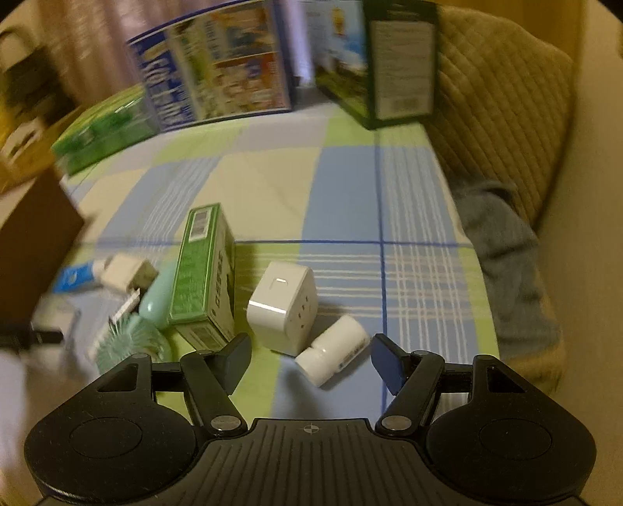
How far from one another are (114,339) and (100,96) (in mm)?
1919

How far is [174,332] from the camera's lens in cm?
22.7

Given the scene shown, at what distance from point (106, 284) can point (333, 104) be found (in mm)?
456

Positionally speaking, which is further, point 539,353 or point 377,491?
point 539,353

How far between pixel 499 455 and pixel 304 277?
0.15 m

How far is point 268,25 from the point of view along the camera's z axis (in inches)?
12.83

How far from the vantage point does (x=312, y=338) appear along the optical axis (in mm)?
213

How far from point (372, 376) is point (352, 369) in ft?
0.05

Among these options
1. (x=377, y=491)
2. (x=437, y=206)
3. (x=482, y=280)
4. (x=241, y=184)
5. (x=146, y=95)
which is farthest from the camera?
(x=146, y=95)

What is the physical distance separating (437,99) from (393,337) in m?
0.38

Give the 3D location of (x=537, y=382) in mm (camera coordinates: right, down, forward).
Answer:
(502, 255, 469)

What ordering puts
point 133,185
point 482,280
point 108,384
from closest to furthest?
1. point 108,384
2. point 482,280
3. point 133,185

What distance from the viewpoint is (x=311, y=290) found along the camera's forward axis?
0.20 m

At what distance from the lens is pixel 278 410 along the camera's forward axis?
18.2 centimetres

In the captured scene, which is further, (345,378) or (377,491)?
(345,378)

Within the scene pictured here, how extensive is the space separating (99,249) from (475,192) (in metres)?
0.67

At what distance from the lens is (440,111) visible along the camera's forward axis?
481 millimetres

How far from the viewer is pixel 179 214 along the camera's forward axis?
0.33 meters

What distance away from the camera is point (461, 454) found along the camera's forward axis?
4.4 centimetres

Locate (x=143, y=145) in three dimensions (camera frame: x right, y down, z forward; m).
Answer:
(-0.348, -0.254, 0.487)

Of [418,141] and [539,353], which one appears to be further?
[539,353]

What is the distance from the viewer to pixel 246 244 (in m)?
0.28

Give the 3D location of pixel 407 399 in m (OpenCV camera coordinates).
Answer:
(0.024, 0.033, 0.067)
